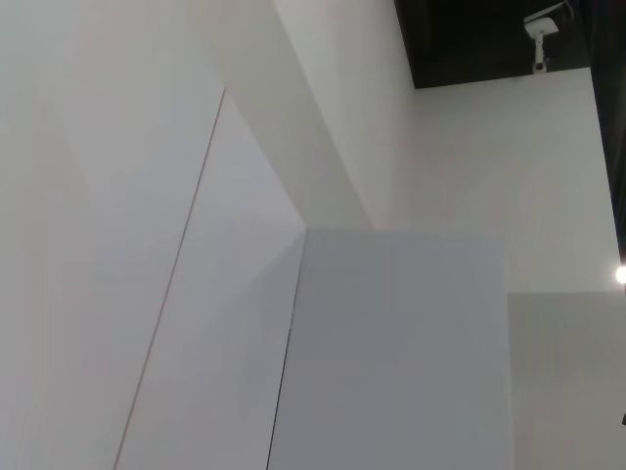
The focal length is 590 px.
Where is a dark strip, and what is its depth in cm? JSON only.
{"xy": [489, 39], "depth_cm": 249.9}
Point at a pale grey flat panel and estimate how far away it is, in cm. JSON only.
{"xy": [401, 352], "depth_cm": 104.4}
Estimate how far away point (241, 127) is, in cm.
97.6
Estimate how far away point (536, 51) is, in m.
2.500
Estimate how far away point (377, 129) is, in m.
1.963
